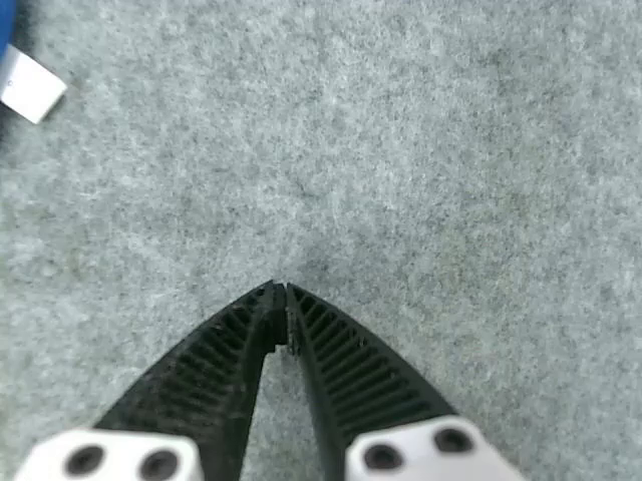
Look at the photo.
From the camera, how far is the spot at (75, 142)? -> 0.127 m
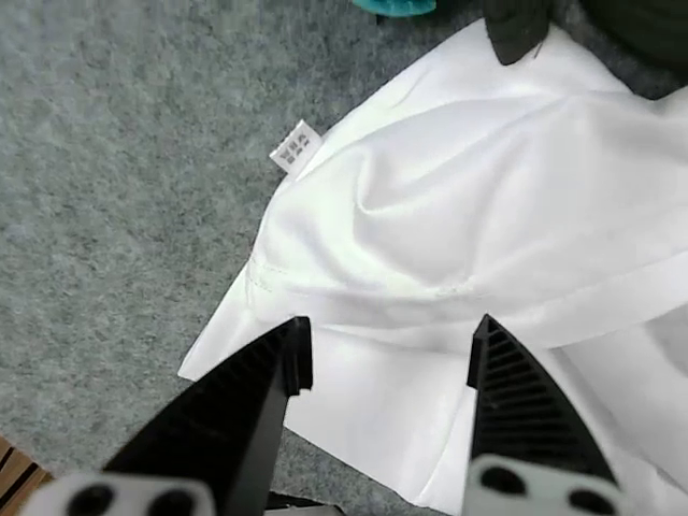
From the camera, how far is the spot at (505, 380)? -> 0.100 m
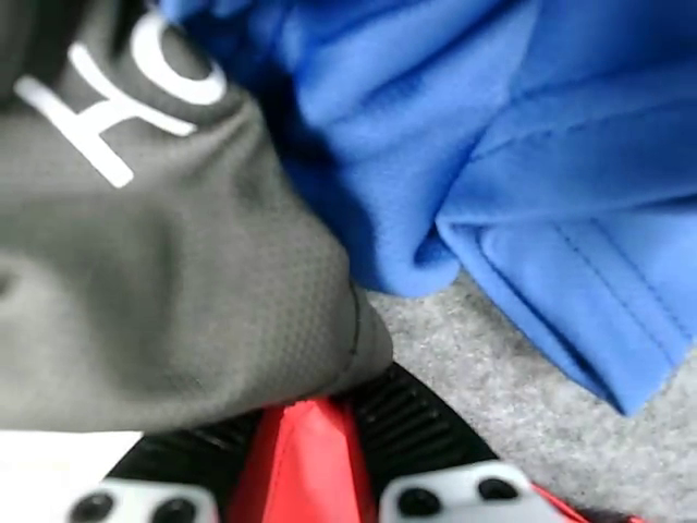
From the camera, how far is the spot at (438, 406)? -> 0.094 m
